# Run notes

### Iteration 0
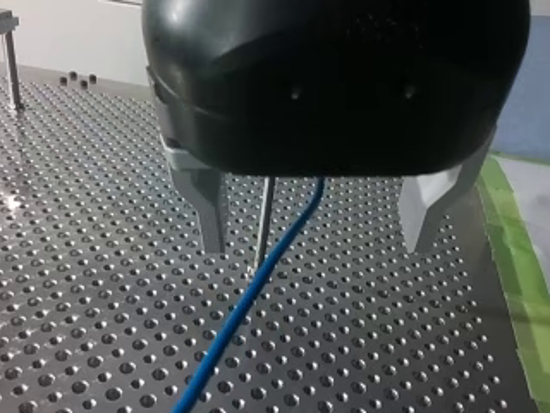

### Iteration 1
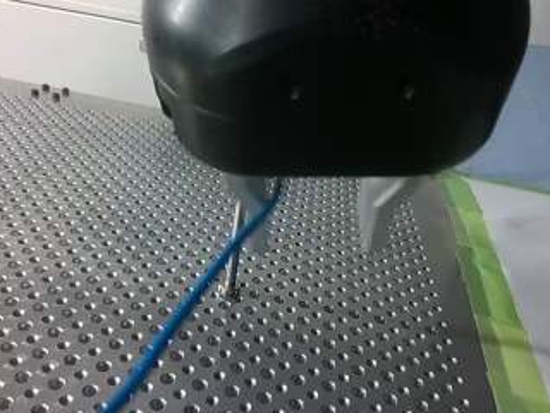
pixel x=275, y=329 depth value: 37 cm
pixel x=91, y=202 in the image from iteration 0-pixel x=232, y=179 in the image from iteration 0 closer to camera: Pixel x=91, y=202 in the image from iteration 0
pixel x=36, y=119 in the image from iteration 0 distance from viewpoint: 62 cm
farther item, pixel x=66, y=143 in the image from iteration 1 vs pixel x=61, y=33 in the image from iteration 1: Pixel x=61, y=33 in the image from iteration 1
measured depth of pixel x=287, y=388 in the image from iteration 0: 31 cm
